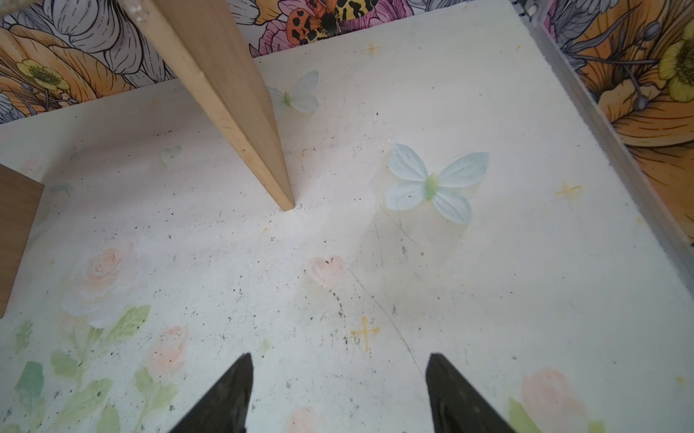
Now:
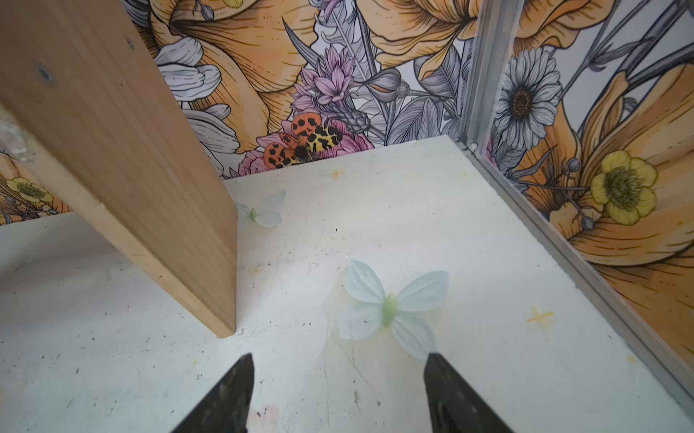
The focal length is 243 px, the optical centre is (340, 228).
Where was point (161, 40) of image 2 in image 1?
out of view
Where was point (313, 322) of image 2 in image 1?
[362, 197]
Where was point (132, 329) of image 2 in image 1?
[202, 206]
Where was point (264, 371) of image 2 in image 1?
[326, 234]
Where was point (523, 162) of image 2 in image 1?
[589, 30]
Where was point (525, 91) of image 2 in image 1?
out of view
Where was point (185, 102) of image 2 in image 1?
out of view
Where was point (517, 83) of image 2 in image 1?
out of view
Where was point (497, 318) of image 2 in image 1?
[528, 191]
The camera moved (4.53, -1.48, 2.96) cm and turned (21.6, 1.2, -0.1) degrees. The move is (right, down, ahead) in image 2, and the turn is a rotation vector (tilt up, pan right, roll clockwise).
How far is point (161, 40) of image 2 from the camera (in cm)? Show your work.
In image 1: out of view, so can't triangulate
Estimated depth: about 33.5 cm
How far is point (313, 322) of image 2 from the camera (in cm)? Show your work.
In image 1: (362, 197)
Lens distortion: small
Without the rotation = (362, 197) rotated by (-21.6, -1.2, 0.1) degrees = (357, 290)
Shift in x = 357 - 313 = 44 px
Pixels from centre = 357 - 340 = 17 px
Depth = (focal length * move right - pixels from centre * move ahead) / shift = (243 * 4.53 - 17 * 2.96) / 44 = (1100.79 - 50.32) / 44 = 1050.47 / 44 = 23.9 cm
